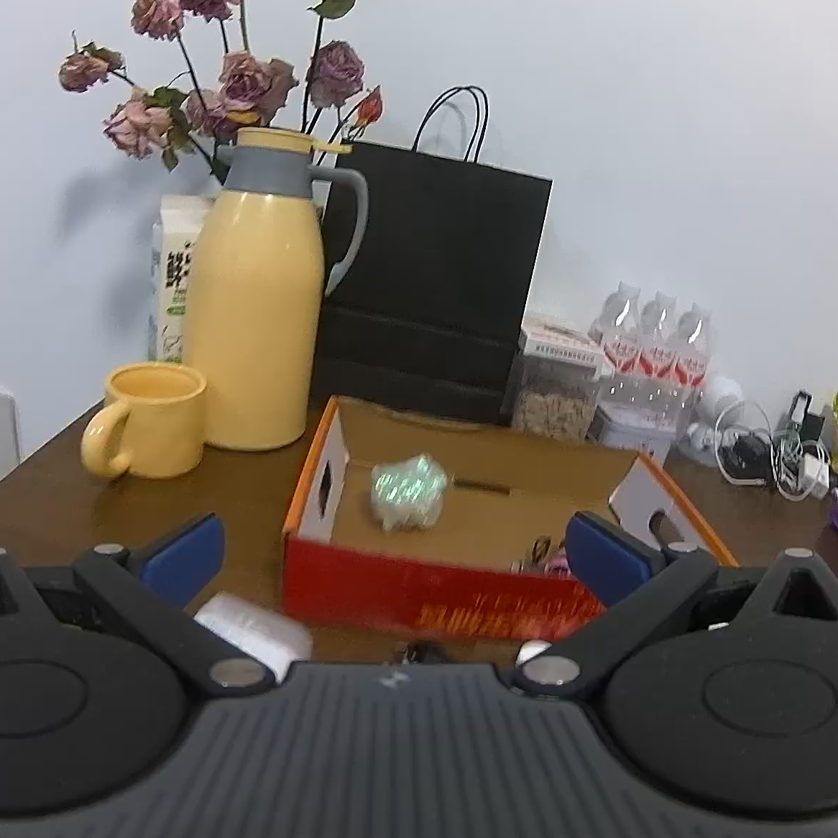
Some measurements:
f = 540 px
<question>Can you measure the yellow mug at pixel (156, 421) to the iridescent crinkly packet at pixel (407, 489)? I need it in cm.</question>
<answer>Roughly 21.9 centimetres.</answer>
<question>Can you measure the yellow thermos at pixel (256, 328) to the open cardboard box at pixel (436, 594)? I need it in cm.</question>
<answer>Roughly 29.7 centimetres.</answer>
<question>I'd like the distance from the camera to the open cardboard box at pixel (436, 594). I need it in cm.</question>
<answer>It's roughly 30.8 centimetres from the lens.</answer>
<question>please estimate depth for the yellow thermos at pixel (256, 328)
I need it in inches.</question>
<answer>About 19.2 inches.</answer>
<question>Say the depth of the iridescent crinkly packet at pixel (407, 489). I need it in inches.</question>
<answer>Around 16.6 inches.</answer>
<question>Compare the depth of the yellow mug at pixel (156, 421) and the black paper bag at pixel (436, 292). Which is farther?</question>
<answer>The more distant is the black paper bag.</answer>
